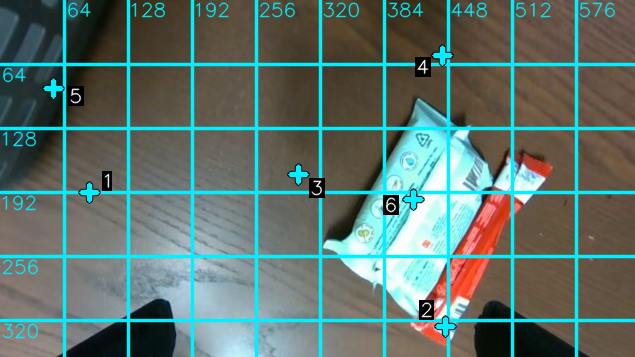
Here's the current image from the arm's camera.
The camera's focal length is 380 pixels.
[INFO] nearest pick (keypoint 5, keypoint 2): keypoint 5
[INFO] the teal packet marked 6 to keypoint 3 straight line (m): 0.08
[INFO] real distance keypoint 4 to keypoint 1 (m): 0.26
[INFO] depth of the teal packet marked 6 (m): 0.25
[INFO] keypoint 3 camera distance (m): 0.27
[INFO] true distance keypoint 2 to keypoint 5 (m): 0.30
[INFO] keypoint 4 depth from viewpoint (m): 0.27
